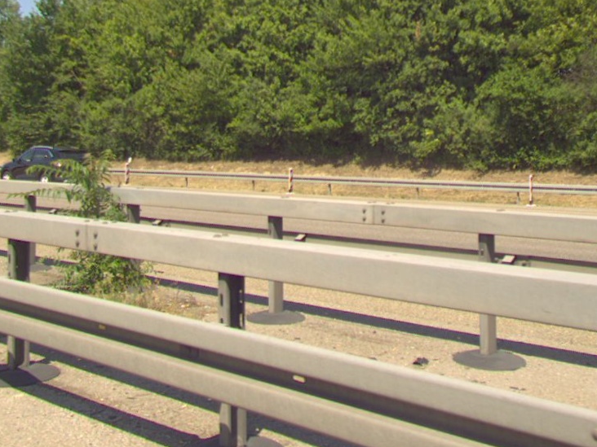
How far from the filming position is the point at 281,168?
133 ft

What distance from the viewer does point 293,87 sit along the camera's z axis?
41.1m

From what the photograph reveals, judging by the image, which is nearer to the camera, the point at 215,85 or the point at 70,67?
the point at 215,85

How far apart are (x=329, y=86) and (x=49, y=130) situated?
2081 cm

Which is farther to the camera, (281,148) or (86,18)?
(86,18)

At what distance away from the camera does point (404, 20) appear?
36.4 m

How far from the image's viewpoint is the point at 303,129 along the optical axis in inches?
1525

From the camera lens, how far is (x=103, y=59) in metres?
47.0

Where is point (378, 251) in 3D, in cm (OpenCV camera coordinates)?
(120, 40, 1233)

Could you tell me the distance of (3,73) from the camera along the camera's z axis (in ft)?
181

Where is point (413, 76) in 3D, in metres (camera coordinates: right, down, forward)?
(5.07, -6.30, 35.16)

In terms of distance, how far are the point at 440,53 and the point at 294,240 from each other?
2398 centimetres

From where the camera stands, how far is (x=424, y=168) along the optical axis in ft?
119

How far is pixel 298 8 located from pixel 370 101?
25.8 feet

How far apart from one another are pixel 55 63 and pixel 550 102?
3188 cm

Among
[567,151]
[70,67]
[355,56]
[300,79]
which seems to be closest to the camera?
[567,151]

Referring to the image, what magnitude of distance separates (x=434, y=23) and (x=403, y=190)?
735 cm

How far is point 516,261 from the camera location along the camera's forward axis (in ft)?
37.4

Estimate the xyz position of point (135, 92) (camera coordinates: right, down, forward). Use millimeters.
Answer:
(-9667, -7555, 47774)

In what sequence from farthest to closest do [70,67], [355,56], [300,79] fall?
1. [70,67]
2. [300,79]
3. [355,56]

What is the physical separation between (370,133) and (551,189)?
1051cm

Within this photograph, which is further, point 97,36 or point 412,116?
point 97,36

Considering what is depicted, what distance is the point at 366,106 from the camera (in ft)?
120
